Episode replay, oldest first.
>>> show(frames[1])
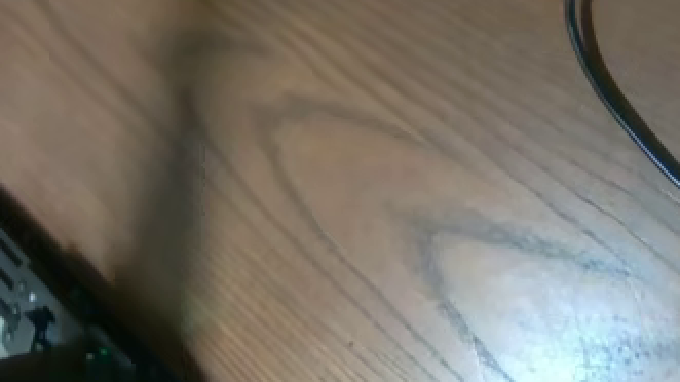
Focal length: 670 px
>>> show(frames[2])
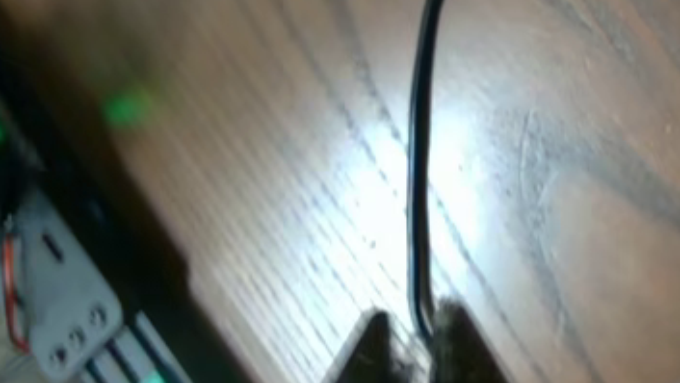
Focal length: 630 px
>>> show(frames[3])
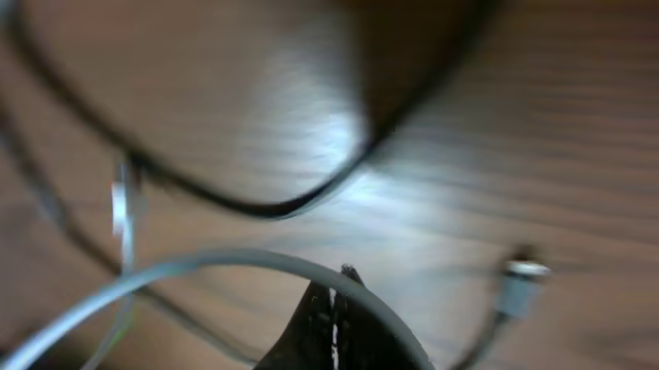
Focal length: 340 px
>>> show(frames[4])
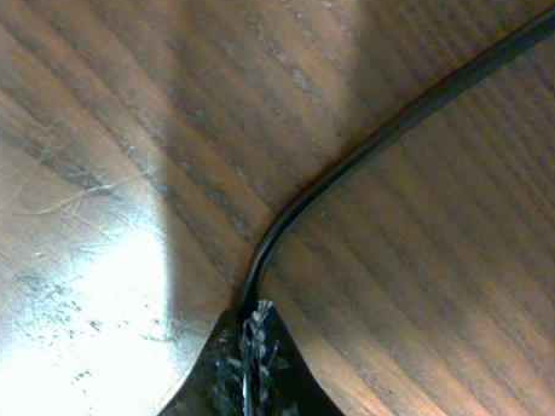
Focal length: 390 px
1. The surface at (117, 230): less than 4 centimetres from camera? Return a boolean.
False
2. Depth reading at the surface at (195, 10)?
Roughly 7.5 centimetres
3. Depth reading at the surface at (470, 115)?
Roughly 8.5 centimetres
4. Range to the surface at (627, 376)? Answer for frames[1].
Roughly 24.6 centimetres
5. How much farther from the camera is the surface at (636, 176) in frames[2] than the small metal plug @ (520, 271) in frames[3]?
5.0 centimetres
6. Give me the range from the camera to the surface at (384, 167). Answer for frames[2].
Roughly 22.1 centimetres
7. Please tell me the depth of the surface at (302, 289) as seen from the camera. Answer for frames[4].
Roughly 9.4 centimetres
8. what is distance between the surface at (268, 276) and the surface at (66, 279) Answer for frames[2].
Roughly 8.7 centimetres
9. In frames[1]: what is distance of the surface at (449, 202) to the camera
Roughly 29.6 centimetres
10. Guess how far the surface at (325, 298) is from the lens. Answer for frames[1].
Roughly 34.3 centimetres
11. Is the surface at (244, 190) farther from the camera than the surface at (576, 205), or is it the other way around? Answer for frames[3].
The surface at (244, 190)
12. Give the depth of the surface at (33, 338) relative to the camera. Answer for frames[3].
Roughly 26.6 centimetres
